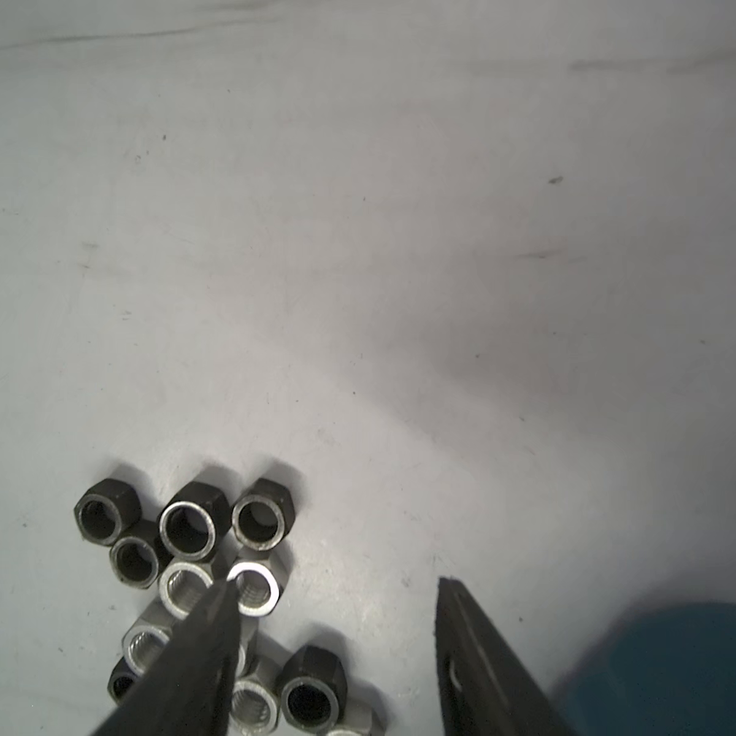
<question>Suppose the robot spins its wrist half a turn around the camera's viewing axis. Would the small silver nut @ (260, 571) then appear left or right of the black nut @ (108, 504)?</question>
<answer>left</answer>
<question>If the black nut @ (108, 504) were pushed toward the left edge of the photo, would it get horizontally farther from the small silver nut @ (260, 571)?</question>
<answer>yes</answer>
